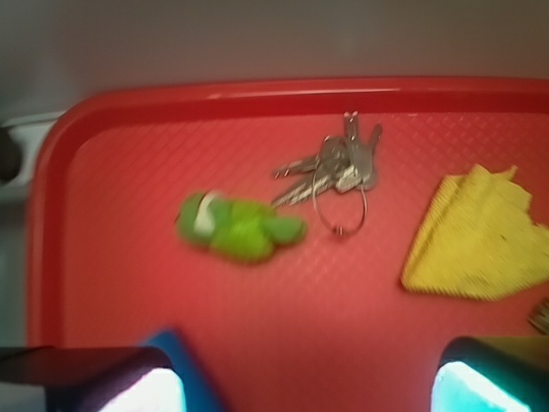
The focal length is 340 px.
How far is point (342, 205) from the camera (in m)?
0.234
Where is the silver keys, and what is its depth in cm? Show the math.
Position in the image: (332, 170)
Opposite edges: (314, 207), (356, 112)
Size in the image = √((356 − 314)² + (207 − 112)²) = 104 px
True size ≈ 7.7 cm
Distance = focal length × true size ÷ size in the image = 340 × 7.7 ÷ 104 = 25.2 cm
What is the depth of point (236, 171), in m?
0.237
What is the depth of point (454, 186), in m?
0.223
